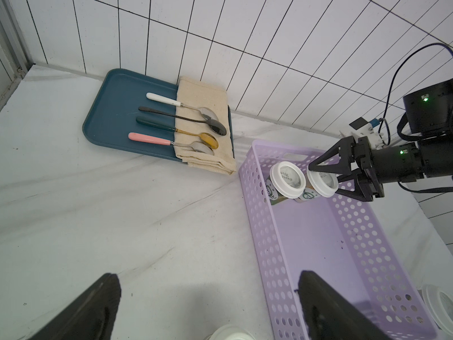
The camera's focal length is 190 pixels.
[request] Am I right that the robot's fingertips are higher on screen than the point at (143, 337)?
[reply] Yes.
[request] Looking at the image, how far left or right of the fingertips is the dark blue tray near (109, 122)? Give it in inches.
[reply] 7.4 in left.
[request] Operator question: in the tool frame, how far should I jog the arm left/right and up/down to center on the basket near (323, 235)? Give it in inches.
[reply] 10.6 in right, then 8.8 in down.
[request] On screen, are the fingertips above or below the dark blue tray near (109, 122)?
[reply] Below.
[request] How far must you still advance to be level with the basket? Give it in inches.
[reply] 10.0 in.
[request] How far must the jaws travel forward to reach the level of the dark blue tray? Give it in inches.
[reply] 12.9 in.
